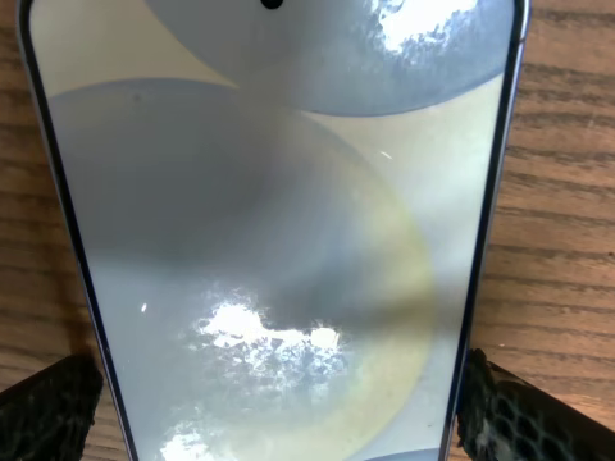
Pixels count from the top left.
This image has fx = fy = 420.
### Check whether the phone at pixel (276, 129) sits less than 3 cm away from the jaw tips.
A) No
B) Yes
A

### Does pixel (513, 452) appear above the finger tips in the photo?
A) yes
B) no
B

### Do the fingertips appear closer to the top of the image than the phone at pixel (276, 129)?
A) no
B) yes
A

